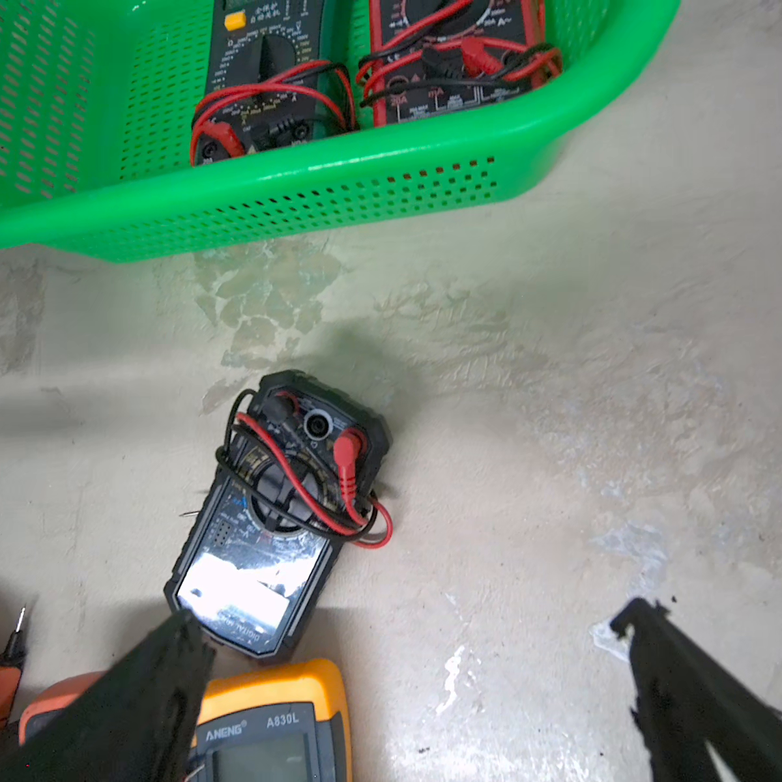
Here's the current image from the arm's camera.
Would the green basket at x=32, y=131 have to move rightward in the picture to reach its centre? Yes.
To get the yellow ANENG multimeter at x=272, y=723 closer to the gripper, should someone slide it right or left in the camera image? Right.
Sweeping upward from the bottom border of the picture, would the yellow ANENG multimeter at x=272, y=723 be reached after the black multimeter at x=272, y=36? No.
